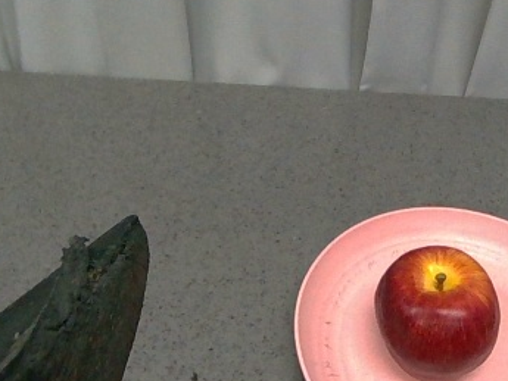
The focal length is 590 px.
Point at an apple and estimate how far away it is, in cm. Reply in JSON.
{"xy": [436, 296], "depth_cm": 35.2}
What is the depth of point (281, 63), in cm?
70.4
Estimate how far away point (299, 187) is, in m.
0.553
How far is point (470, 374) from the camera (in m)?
0.387
